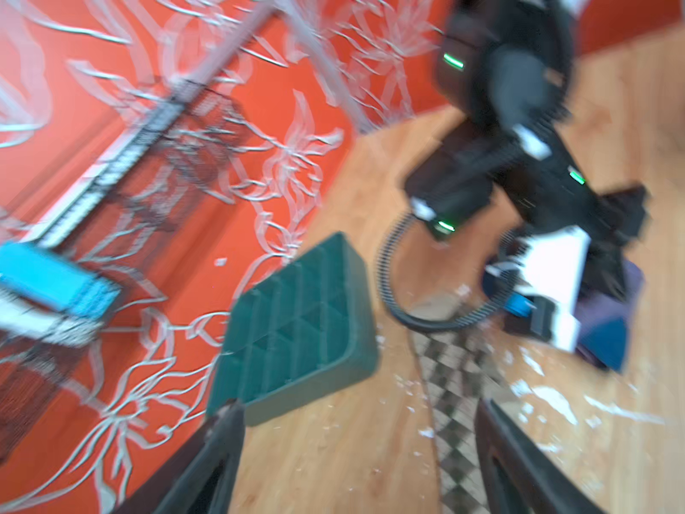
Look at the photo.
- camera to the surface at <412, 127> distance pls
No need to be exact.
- Roughly 71 cm from the viewpoint.
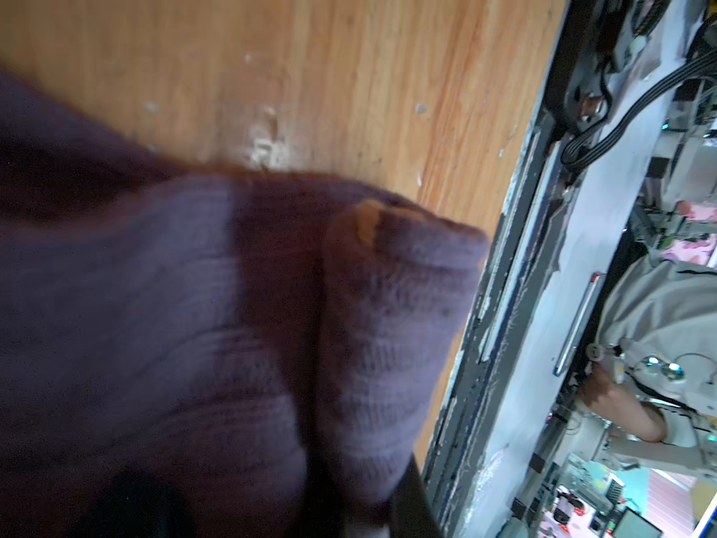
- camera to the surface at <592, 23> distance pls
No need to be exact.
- Roughly 13 cm from the viewpoint.
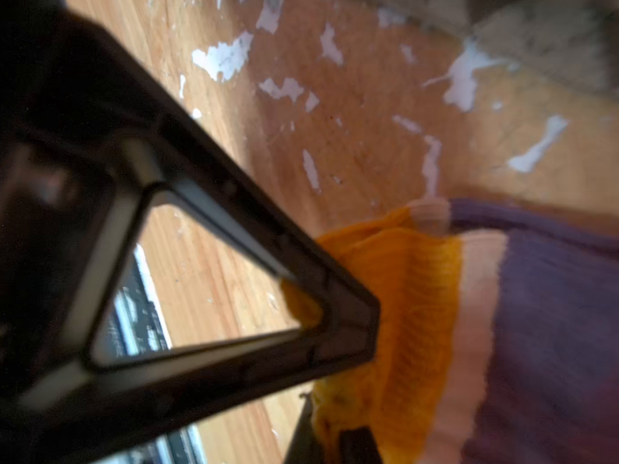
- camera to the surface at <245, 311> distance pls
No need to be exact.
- Roughly 15 cm from the viewpoint.
